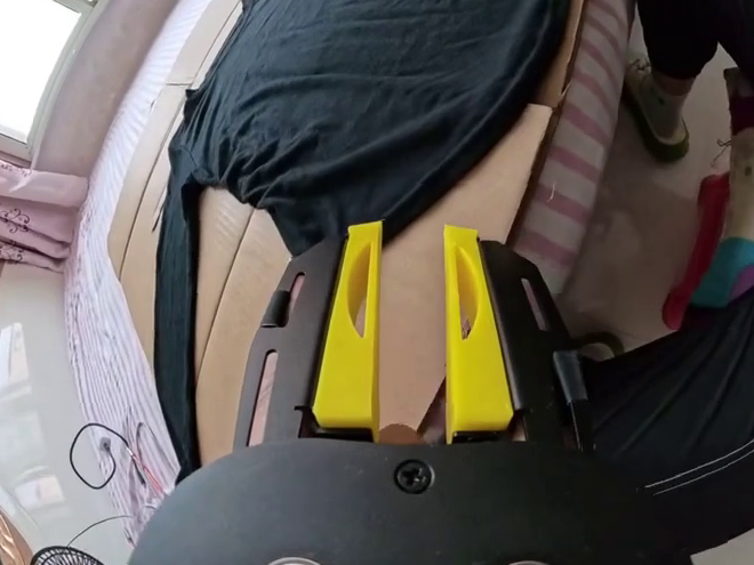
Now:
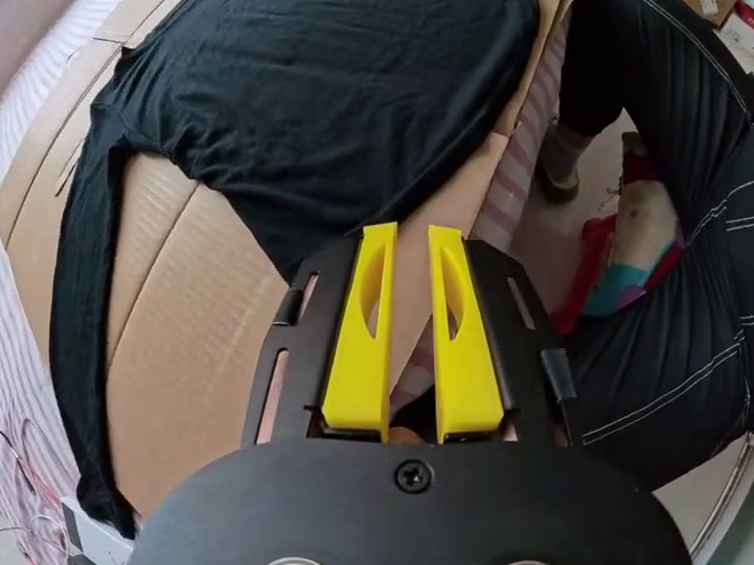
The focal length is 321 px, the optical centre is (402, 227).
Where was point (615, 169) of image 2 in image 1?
[723, 115]
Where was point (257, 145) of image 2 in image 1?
[293, 161]
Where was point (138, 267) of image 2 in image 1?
[214, 291]
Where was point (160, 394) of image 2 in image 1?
[232, 402]
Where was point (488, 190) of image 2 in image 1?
[534, 172]
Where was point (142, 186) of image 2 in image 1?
[212, 217]
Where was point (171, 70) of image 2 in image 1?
[226, 104]
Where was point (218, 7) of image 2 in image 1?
[257, 34]
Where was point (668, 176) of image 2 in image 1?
out of view
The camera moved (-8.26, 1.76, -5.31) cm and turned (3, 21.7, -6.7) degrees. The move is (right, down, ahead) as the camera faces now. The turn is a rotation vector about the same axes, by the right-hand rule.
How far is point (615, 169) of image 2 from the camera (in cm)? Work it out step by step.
Same point in image 1: (723, 115)
Lens distortion: too large to triangulate
Estimated depth ≈ 116.4 cm
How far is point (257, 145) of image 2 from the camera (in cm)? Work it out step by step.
Same point in image 1: (293, 161)
Lens distortion: too large to triangulate
Estimated depth ≈ 37.3 cm
